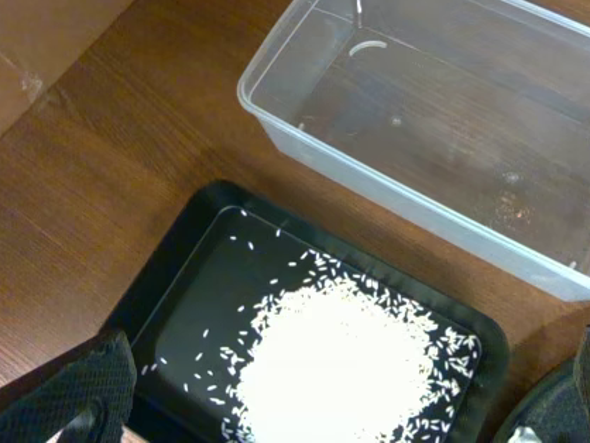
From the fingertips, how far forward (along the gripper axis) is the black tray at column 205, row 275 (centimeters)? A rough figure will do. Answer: 24 centimeters
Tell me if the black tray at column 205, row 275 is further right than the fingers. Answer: No
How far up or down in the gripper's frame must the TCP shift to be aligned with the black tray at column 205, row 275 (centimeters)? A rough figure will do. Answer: Down by 16 centimeters
